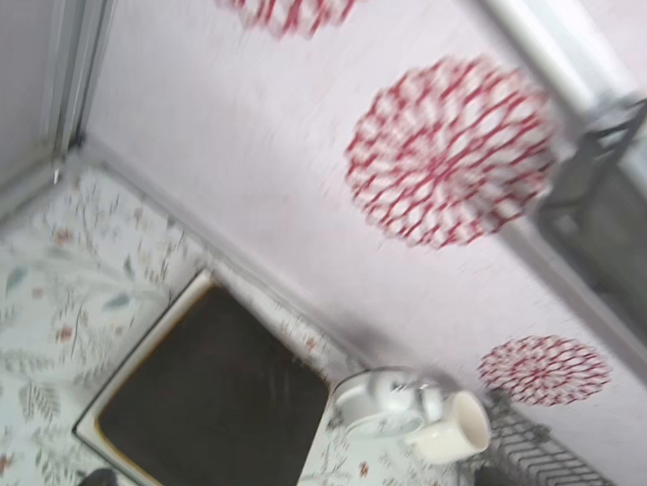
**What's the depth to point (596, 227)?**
Roughly 28.2 cm.

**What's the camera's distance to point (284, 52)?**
I'd estimate 37.3 cm.

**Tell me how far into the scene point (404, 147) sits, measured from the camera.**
The camera is 40.1 cm from point (404, 147).

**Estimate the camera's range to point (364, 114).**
39.0 cm, roughly.

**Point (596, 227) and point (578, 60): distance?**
roughly 12.1 cm

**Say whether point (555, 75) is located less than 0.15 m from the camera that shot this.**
no

